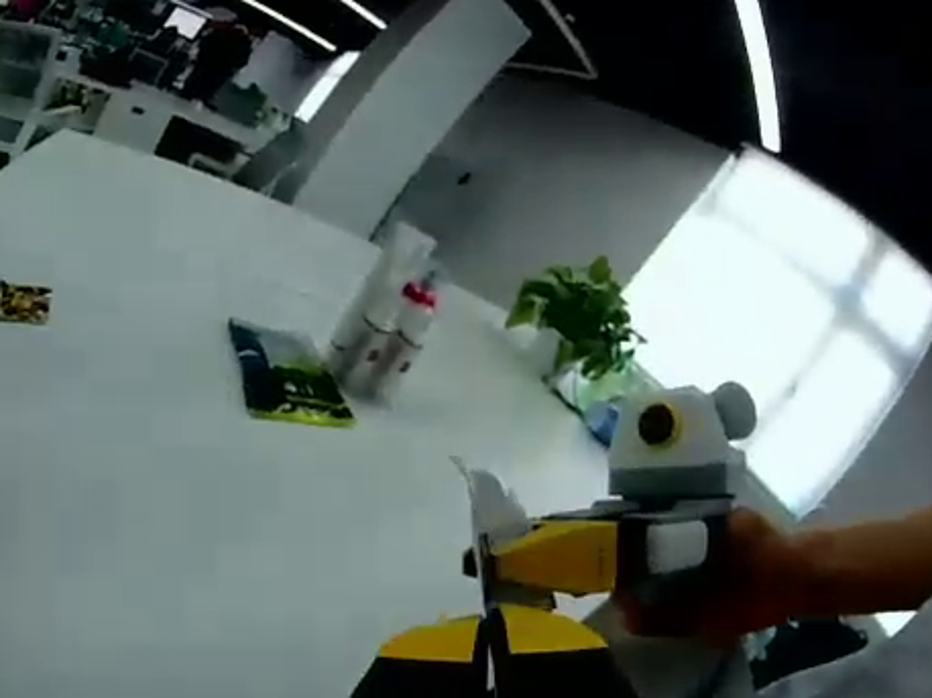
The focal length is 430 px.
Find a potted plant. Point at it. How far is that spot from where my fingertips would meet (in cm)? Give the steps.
Where the fingertips would meet: at (477, 580), depth ≈ 12.4 cm
Potted plant: at (574, 302), depth ≈ 112.5 cm
Forward = object depth − fingertip depth = 112.5 − 12.4 = 100.1 cm
Right of the fingertips ≈ 24.3 cm
Down from the fingertips ≈ -35.2 cm
Total distance = √(forward² + right² + down²) = √(100.1² + 24.3² + (-35.2)²) = 108.9 cm
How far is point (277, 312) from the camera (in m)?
0.495
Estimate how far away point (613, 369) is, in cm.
119.0
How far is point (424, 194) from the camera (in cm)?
338.0
